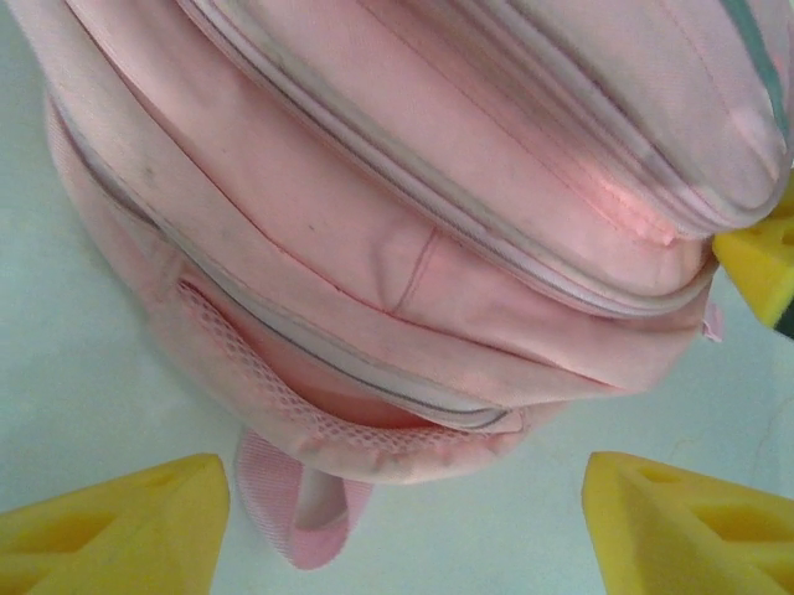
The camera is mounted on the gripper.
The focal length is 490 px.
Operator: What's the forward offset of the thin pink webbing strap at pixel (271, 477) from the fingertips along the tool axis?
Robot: 6.8 centimetres.
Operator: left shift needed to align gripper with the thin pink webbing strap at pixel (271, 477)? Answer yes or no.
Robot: Yes.
